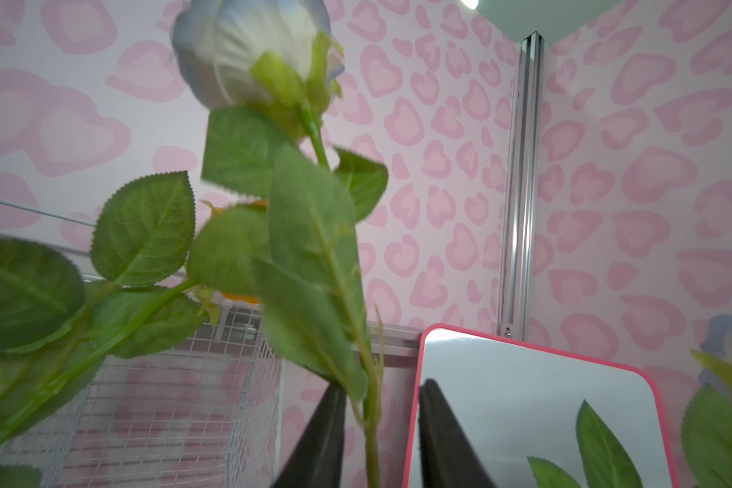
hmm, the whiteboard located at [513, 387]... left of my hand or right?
right
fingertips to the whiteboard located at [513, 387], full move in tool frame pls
right 157 mm; down 207 mm; forward 161 mm
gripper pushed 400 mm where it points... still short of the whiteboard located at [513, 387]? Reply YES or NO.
NO
